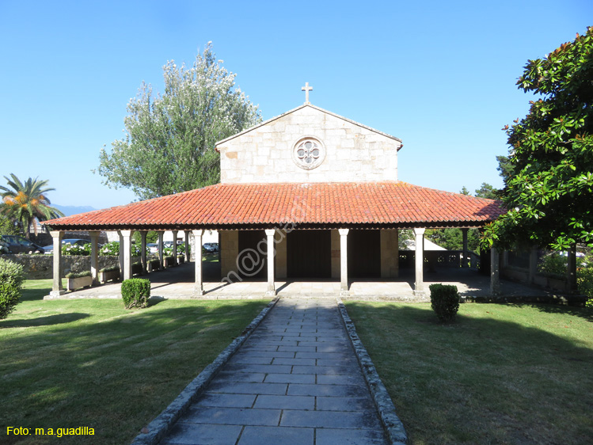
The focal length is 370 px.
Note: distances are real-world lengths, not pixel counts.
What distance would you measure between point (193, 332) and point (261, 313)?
7.36 ft

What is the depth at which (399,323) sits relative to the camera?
412 inches

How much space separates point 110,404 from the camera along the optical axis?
5060mm

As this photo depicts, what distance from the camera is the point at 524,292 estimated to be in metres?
14.9

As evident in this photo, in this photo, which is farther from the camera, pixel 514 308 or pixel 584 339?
pixel 514 308

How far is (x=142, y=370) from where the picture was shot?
253 inches

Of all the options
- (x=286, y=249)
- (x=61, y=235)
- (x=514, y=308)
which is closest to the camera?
(x=514, y=308)

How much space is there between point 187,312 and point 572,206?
465 inches

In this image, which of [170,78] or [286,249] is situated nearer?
[286,249]

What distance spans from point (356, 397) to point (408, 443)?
1338 millimetres

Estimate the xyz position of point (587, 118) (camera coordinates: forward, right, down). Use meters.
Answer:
(9.64, 7.52, -2.69)

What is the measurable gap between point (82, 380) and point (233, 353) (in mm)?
2525

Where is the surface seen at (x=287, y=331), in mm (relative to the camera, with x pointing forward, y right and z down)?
(9258, -217, 2700)

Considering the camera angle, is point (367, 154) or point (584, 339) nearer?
point (584, 339)

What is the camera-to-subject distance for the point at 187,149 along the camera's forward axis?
1118 inches

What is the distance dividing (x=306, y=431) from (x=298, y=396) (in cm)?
99

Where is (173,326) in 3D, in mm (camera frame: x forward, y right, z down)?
(10262, -3378, 2864)

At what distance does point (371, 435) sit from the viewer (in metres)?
4.20

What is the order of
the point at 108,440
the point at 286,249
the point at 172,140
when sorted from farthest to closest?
the point at 172,140 > the point at 286,249 > the point at 108,440

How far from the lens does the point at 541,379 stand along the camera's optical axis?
629cm

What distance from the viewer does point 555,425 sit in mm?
4684

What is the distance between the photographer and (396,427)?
419cm

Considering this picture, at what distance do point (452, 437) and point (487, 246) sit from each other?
27.6ft
